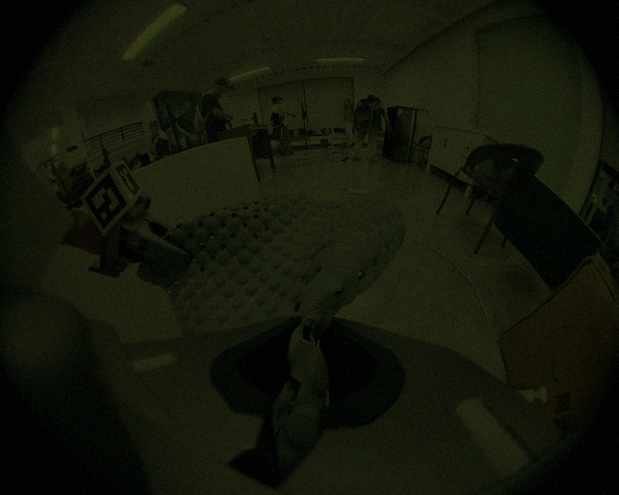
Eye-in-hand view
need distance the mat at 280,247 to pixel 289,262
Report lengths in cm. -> 2.8
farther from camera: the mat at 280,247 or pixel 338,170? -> pixel 338,170
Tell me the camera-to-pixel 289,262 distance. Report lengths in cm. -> 18.0
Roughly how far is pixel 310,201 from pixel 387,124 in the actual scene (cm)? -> 321.3
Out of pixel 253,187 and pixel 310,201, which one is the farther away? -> pixel 253,187
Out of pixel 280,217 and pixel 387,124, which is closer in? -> pixel 280,217
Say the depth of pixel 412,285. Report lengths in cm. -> 52.2
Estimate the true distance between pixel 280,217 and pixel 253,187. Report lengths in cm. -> 97.8
